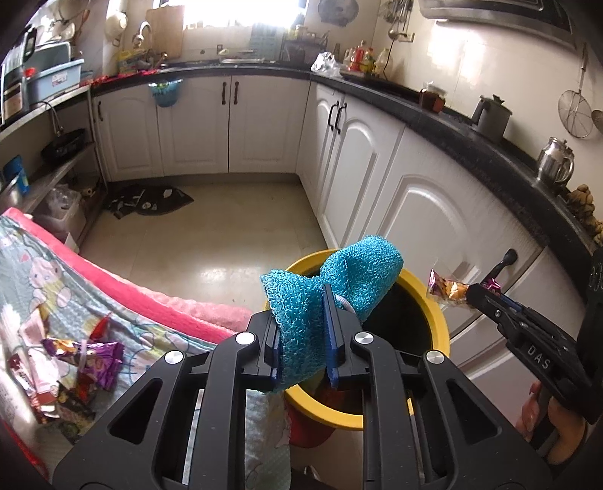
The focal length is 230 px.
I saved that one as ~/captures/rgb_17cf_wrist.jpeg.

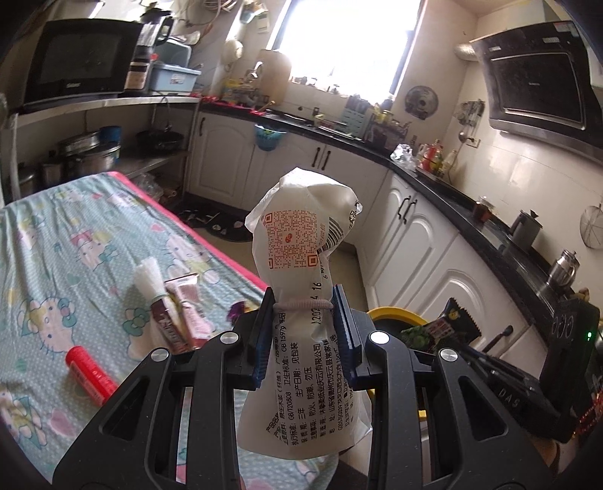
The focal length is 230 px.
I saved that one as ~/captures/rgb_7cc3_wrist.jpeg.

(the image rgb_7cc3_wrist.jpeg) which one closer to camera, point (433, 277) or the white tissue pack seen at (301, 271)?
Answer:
white tissue pack seen at (301, 271)
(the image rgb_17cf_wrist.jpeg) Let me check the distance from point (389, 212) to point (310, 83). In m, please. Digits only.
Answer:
0.904
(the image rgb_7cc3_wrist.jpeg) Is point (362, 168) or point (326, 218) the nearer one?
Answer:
point (326, 218)
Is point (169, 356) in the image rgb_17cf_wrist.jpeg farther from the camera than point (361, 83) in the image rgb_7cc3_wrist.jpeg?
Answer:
no
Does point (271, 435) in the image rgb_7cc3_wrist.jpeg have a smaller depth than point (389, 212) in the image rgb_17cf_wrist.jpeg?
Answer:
yes
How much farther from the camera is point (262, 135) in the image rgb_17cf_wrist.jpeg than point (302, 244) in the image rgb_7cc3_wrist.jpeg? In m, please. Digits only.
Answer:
1.076
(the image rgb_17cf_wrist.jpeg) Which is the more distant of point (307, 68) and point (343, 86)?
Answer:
point (307, 68)
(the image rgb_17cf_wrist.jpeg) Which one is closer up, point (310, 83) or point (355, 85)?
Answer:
point (355, 85)
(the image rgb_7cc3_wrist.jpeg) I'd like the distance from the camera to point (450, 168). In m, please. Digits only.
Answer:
1.333
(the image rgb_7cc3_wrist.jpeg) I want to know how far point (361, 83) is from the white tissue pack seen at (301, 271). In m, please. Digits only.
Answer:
2.019
